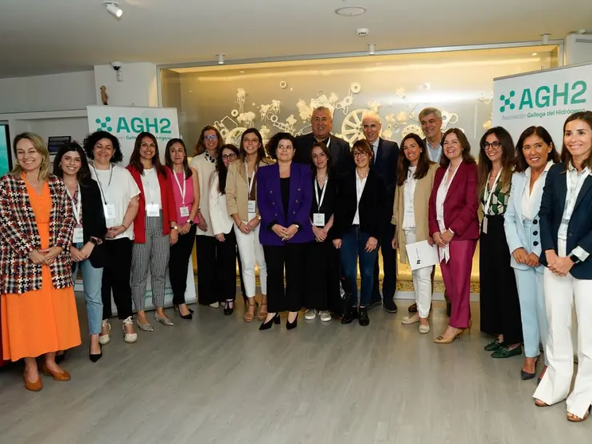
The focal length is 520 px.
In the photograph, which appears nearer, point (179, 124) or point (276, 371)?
point (276, 371)

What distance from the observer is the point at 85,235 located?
390 centimetres

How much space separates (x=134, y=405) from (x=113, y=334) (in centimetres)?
155

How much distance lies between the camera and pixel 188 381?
3.68 meters

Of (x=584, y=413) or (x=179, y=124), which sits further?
(x=179, y=124)

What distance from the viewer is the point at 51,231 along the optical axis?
11.6 ft

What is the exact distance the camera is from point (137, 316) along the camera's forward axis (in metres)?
5.24

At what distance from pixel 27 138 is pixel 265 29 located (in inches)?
93.7

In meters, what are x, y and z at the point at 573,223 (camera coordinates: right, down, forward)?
(1.56, 0.01, 2.90)

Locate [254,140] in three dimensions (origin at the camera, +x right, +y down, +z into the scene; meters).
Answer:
(-0.38, -0.75, 4.78)

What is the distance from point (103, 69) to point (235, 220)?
3.00 meters

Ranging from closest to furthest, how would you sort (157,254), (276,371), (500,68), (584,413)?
(584,413) < (276,371) < (157,254) < (500,68)

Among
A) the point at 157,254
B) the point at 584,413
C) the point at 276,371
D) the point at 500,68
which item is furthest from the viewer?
the point at 500,68

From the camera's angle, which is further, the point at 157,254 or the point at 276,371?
the point at 157,254

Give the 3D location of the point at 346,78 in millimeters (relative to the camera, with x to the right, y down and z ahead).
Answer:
(603, -1711, 6187)

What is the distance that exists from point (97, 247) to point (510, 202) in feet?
9.86

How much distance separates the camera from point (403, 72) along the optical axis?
606cm

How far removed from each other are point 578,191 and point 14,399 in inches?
148

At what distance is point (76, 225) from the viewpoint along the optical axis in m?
3.80

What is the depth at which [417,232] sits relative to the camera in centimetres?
443

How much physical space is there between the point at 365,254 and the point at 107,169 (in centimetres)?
233

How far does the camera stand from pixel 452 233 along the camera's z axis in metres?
4.07

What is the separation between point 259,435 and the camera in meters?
2.91
